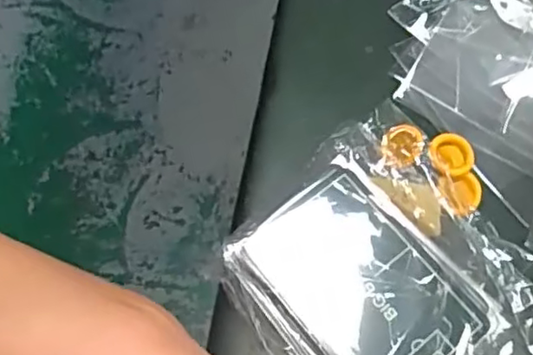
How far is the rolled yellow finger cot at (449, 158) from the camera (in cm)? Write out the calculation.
Edges: (429, 155), (474, 155)
True size ≈ 2.0 cm
Size in the image = 474 − 429 = 45 px
Focal length ≈ 640 px
Distance from the camera = focal length × true size / size in the image = 640 × 2.0 / 45 = 28.4 cm
